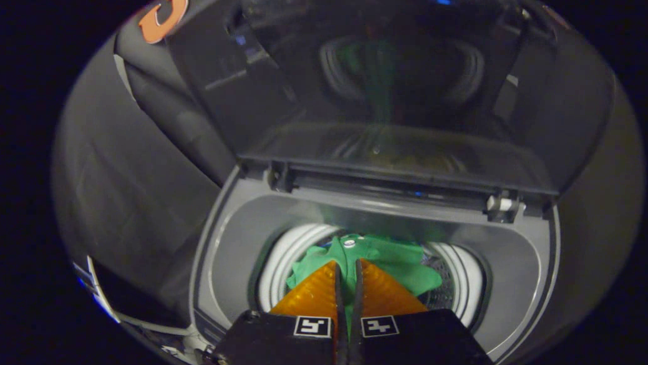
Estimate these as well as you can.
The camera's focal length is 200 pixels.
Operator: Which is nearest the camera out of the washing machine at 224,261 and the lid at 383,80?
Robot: lid
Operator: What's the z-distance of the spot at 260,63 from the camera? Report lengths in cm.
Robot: 11.2
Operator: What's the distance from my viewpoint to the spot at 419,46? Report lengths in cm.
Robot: 7.4
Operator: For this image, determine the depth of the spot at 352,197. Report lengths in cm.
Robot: 17.1
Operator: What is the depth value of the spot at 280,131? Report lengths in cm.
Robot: 17.7
